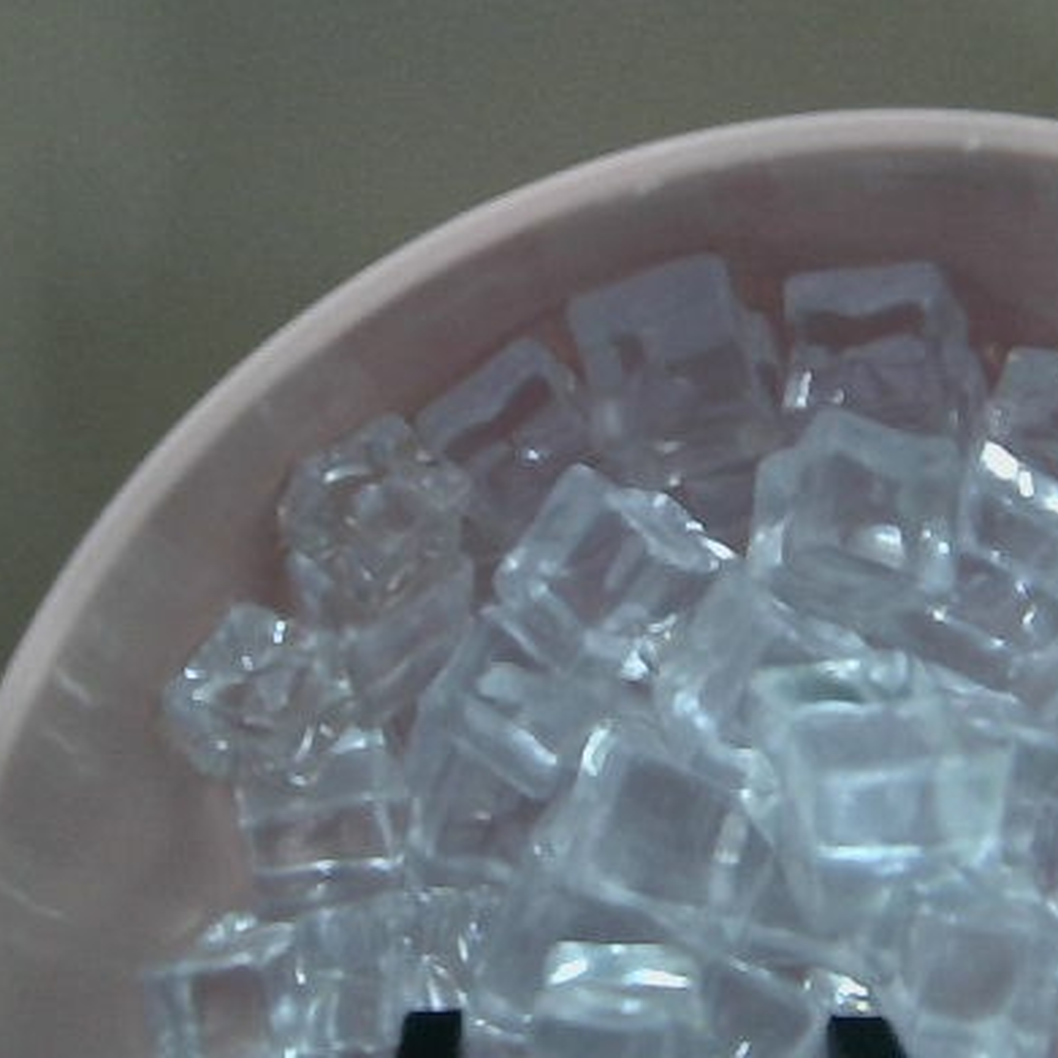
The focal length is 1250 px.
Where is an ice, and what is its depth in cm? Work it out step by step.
Pixel: (259, 698)
Edges: (202, 771), (319, 629)
Span in the image = sqrt((319 - 202)^2 + (771 - 629)^2) = 184 px
True span: about 2.5 cm
Depth = focal length * true span / span in the image = 1250 * 2.5 / 184 = 17.0 cm
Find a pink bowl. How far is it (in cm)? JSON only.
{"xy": [85, 855], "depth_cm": 15.0}
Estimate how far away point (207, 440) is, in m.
0.121
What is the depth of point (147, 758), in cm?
16.5
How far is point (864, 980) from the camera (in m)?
0.172
